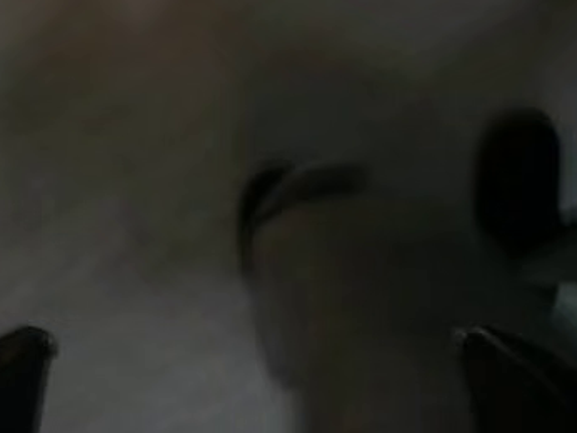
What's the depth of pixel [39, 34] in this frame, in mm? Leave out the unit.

530

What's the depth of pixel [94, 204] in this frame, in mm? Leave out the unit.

558

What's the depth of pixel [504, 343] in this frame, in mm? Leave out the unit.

104

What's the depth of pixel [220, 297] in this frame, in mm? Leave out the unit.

599

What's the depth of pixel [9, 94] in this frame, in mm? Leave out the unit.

531

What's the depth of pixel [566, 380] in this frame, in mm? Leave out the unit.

90

